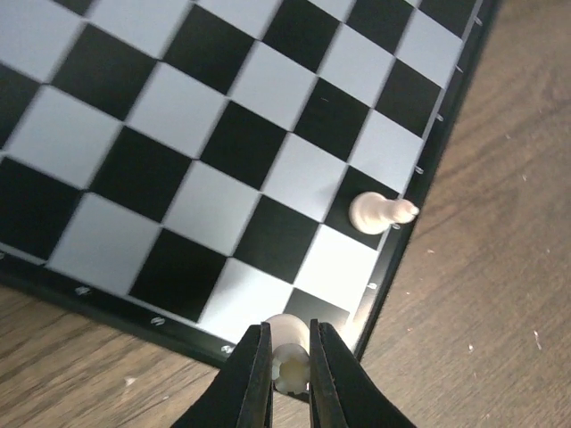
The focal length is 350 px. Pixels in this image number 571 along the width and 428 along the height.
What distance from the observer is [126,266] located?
0.142 metres

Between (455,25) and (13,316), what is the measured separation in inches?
10.12

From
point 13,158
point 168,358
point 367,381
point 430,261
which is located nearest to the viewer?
point 367,381

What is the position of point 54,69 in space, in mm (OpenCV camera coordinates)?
(-94, -59, 139)

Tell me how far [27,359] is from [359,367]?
14.9 cm

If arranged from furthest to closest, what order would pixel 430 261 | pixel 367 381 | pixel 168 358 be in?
pixel 430 261, pixel 168 358, pixel 367 381

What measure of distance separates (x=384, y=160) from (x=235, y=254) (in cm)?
8.6

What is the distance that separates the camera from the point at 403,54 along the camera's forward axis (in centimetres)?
17.9

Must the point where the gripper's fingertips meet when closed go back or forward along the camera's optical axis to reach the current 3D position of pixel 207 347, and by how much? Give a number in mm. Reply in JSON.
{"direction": "forward", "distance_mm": 54}

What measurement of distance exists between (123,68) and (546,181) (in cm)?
24.9

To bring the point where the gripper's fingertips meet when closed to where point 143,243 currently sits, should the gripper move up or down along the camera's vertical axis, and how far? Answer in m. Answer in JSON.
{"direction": "up", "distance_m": 0.024}

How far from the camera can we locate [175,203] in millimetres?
148

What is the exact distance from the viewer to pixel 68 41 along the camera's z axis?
14.1cm

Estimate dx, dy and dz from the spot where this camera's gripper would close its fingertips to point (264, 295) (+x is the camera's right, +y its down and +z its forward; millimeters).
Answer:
(-12, 0, 60)

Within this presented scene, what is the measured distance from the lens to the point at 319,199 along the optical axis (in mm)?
164

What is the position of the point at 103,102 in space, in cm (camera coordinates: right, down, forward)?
(-7.7, -4.7, 14.3)

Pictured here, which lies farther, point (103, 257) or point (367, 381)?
point (103, 257)

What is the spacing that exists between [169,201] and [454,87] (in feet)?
0.517

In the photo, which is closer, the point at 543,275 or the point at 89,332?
the point at 89,332

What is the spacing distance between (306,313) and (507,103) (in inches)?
7.14

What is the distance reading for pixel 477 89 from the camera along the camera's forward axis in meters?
0.211

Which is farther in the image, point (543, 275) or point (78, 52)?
point (543, 275)

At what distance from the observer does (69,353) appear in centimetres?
14.9

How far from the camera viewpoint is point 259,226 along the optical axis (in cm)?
15.6

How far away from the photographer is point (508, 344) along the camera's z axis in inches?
8.16

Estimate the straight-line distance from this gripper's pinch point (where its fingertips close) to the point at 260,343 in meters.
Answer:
0.018

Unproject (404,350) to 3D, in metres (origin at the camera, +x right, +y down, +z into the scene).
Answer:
(0.063, 0.073, 0.190)
